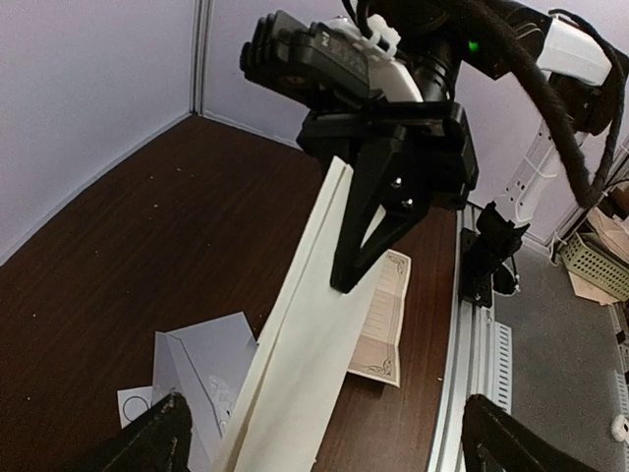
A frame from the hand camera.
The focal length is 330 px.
Taking the spot at pixel (x=312, y=383) as the reference, how far behind it is the spot at pixel (x=142, y=104) in depth? 443 millimeters
If you stretched a string from the spot at pixel (x=312, y=383) straight to the spot at pixel (x=348, y=438), how long would it be? 240 millimeters
Can you tell how far the spot at pixel (x=63, y=115) is from the camera? 422 millimeters
Looking at this photo, what's the depth of the spot at pixel (x=465, y=189)? 180 millimeters
From where this photo was taken, how far away is the spot at pixel (x=308, y=422)? 177 millimeters
